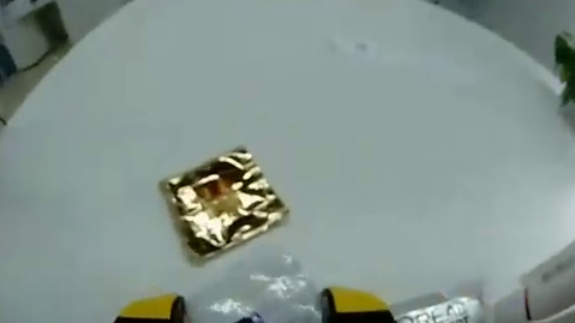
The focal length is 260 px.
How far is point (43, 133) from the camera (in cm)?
21.0
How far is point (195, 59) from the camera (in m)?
0.266
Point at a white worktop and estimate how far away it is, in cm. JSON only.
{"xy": [341, 105], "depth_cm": 20.9}
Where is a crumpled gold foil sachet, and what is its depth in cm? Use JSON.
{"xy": [222, 202], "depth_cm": 15.5}
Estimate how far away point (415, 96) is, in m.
0.220
